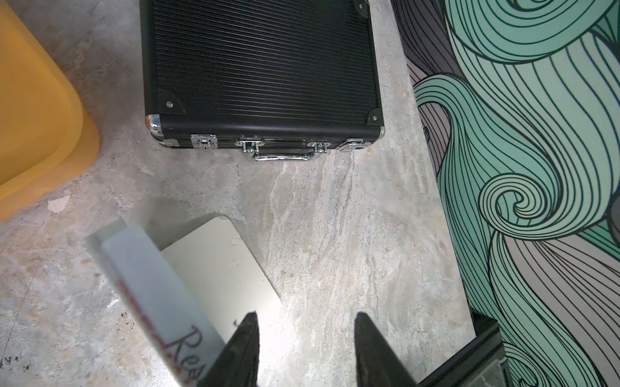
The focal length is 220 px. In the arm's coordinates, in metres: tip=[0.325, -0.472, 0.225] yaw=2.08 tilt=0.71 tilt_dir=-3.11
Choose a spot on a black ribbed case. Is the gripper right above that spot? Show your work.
Black ribbed case: at (259, 69)
Spot straight below the gripper: (247, 260)
Offset right in the image ≈ -0.003 m
Offset up in the image ≈ 0.215 m
Image right, in the arm's axes = (cos(yaw), sin(yaw)) = (cos(2.08), sin(2.08)) = (-0.487, 0.873)
Image up, in the arm's axes = (-sin(yaw), cos(yaw)) = (-0.873, -0.487)
Move = offset right × image right + offset up × image up = -0.003 × (-0.487, 0.873) + 0.215 × (-0.873, -0.487) = (-0.186, -0.107) m
Goal = tip + move = (0.325, -0.472) + (-0.186, -0.107) = (0.139, -0.579) m
Distance to move = √((-0.186)² + (-0.107)²) = 0.215 m
Lined up (within 0.02 m)? 0.215 ≥ 0.02, so no
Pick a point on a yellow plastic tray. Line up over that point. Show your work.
Yellow plastic tray: at (48, 129)
Spot straight below the gripper: (247, 260)
Offset right in the image ≈ -0.212 m
Offset up in the image ≈ 0.137 m
Image right, in the arm's axes = (cos(yaw), sin(yaw)) = (cos(2.08), sin(2.08)) = (-0.487, 0.873)
Image up, in the arm's axes = (-sin(yaw), cos(yaw)) = (-0.873, -0.487)
Move = offset right × image right + offset up × image up = -0.212 × (-0.487, 0.873) + 0.137 × (-0.873, -0.487) = (-0.016, -0.252) m
Goal = tip + move = (0.325, -0.472) + (-0.016, -0.252) = (0.309, -0.724) m
Distance to move = √((-0.016)² + (-0.252)²) = 0.253 m
Already lined up (within 0.02 m)? 0.253 ≥ 0.02, so no
